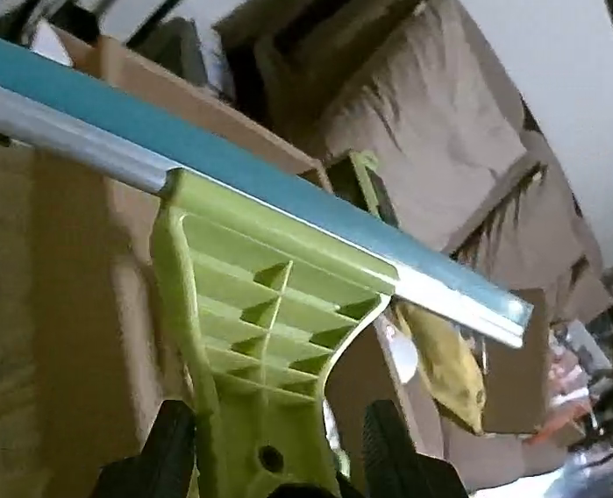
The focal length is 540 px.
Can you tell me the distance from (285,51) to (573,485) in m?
3.66

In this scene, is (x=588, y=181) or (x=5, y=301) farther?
(x=588, y=181)

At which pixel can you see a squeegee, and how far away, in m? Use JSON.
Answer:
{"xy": [273, 309], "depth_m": 0.135}

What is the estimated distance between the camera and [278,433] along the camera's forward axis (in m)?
0.13

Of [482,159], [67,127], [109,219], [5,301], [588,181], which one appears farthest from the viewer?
[588,181]

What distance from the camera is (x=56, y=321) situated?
0.826 feet

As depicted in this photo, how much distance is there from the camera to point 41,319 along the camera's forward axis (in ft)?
0.87

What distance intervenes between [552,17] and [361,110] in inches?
27.98

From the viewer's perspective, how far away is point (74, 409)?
0.22 metres

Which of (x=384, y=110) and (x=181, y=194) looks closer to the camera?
(x=181, y=194)

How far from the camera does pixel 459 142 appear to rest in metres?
1.05

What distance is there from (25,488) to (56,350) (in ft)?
0.23

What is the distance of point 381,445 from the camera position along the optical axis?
0.11 metres

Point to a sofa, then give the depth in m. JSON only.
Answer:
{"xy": [422, 108], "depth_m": 0.947}

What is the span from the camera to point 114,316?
8.40 inches

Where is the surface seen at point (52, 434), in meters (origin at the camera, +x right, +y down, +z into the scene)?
(-0.123, 0.089, 0.232)

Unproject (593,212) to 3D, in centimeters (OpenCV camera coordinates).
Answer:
(121.0, -16.5, 205.9)

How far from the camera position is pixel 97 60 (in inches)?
11.67

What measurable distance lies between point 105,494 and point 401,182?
965 mm
